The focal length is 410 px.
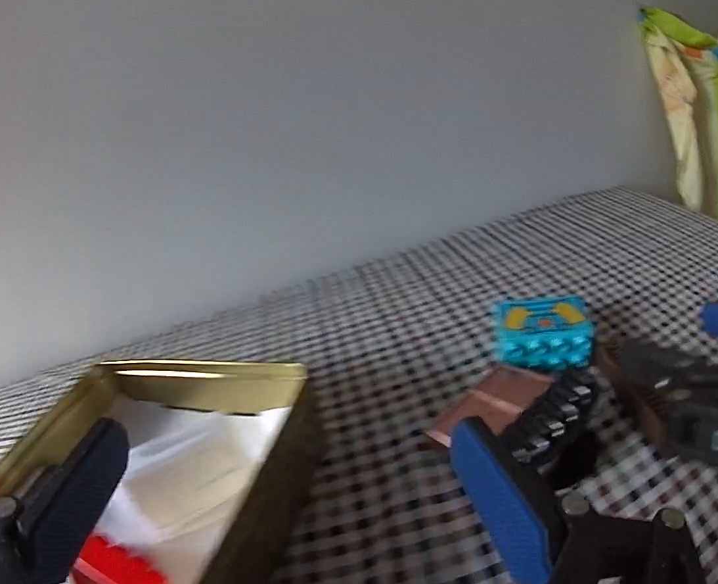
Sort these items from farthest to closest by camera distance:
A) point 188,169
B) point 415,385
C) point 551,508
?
1. point 188,169
2. point 415,385
3. point 551,508

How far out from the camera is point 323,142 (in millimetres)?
415

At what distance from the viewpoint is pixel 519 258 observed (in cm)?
39.9

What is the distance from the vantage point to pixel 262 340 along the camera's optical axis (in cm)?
36.5

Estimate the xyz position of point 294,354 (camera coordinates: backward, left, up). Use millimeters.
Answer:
(-333, 53, -52)

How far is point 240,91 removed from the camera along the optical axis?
0.371m

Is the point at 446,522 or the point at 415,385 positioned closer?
the point at 446,522

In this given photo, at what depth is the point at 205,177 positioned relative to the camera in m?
0.398

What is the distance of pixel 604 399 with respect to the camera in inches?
8.26

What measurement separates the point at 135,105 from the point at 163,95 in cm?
3.2

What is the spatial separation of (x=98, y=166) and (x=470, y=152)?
1.406 feet

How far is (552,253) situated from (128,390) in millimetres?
424

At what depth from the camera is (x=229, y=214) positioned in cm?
42.1

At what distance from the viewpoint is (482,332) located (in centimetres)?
30.3

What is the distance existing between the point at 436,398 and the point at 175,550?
18.0 centimetres

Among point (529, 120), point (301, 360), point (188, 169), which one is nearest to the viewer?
point (301, 360)

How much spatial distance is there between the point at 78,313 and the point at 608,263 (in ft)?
1.973

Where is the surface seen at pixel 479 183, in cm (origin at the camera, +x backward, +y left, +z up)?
(-47.6, -15.2, 13.3)

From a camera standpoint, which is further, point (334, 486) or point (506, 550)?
point (334, 486)

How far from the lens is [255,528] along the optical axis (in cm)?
15.5

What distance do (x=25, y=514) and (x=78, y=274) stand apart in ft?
1.460

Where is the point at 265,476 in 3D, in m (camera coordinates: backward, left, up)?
(-0.163, 0.039, -0.082)
